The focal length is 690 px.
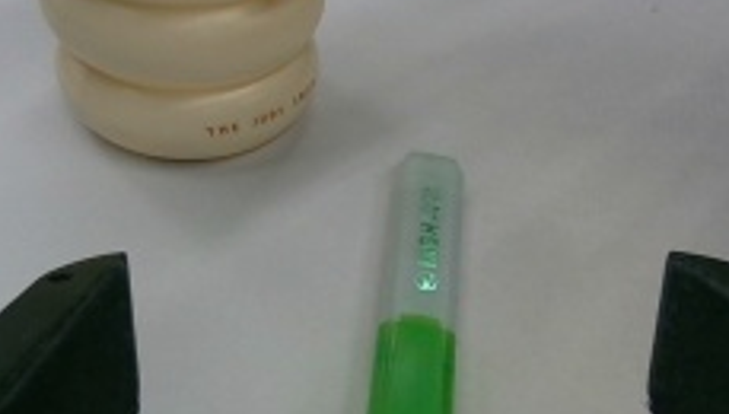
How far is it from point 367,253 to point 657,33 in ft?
0.769

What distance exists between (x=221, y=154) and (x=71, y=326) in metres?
0.190

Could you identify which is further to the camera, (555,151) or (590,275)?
(555,151)

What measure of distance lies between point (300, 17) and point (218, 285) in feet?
0.319

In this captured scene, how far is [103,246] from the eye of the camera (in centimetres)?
23.4

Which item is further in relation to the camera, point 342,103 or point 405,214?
point 342,103

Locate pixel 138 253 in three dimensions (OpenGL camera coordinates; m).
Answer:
(-0.077, -0.016, -0.234)

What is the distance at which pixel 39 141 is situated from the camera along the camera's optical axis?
0.266 metres

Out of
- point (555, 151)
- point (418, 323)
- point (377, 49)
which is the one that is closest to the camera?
point (418, 323)

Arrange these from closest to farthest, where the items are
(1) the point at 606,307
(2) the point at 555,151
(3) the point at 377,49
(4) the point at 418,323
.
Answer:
(4) the point at 418,323 < (1) the point at 606,307 < (2) the point at 555,151 < (3) the point at 377,49

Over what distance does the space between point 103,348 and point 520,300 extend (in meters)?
0.180

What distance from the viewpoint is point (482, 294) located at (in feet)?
0.786

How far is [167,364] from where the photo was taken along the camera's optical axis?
0.205 meters

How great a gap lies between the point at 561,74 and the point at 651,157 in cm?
6.3

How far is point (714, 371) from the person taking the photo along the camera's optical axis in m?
0.085

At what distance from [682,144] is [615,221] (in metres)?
0.069

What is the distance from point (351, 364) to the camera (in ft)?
0.699

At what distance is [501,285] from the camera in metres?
0.244

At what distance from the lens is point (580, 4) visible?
1.296 feet

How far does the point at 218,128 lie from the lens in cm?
25.0

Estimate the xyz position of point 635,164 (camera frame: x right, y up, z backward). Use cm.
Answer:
(11.6, 1.8, -30.1)

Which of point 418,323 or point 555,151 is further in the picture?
point 555,151

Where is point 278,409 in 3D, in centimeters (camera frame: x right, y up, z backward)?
(-2.5, -5.9, -20.0)
